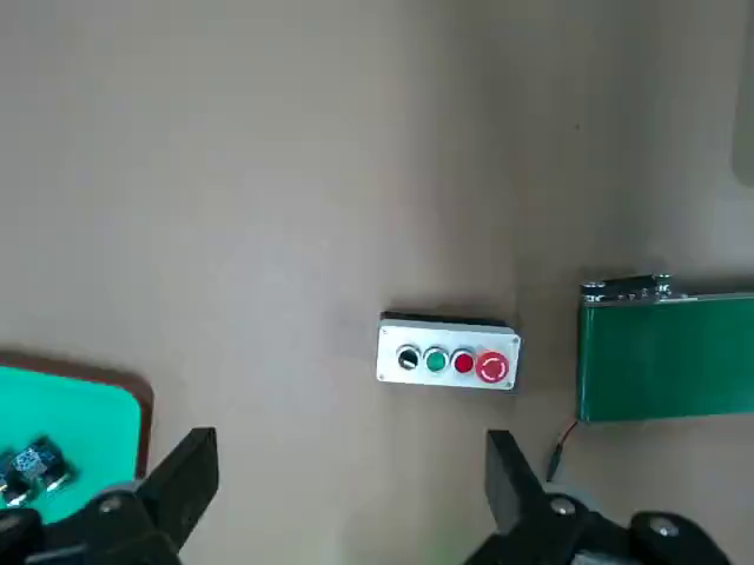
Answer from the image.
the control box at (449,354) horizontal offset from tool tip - right 3.4 inches
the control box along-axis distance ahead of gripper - 15.3 inches
